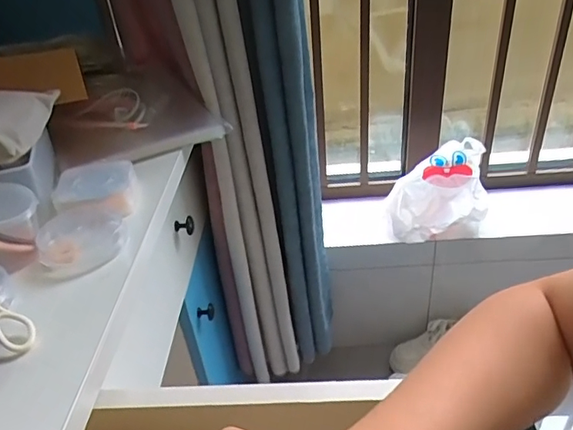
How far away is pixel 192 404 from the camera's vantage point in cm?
37.7

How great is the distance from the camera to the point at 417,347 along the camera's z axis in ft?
4.001

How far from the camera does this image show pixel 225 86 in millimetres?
724

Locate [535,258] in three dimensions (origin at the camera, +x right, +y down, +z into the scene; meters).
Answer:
(0.569, 0.099, 1.111)

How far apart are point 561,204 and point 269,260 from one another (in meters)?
0.742

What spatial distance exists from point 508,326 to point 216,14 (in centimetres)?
56.9

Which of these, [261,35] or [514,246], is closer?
[261,35]

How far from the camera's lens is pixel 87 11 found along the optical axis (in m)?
0.855

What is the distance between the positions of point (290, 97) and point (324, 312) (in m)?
0.497

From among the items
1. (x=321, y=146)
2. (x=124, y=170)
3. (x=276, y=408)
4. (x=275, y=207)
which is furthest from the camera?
(x=321, y=146)

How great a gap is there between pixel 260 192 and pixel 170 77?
9.33 inches

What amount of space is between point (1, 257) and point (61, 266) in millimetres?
60

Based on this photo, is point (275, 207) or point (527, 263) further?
point (527, 263)

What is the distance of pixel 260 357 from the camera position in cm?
102.6

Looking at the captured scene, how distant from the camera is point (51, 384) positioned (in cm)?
37.1

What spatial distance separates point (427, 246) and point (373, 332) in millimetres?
297

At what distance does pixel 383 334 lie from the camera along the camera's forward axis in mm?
1260

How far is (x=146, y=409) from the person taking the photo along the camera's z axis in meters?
0.379

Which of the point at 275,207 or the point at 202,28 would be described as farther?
the point at 275,207

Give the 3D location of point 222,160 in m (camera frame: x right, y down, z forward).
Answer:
(-0.100, -0.085, 0.766)

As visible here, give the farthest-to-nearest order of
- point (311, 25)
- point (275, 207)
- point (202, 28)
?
point (311, 25)
point (275, 207)
point (202, 28)

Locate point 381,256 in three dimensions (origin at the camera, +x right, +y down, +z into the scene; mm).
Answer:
(218, 95, 1117)

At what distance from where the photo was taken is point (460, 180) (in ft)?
3.647
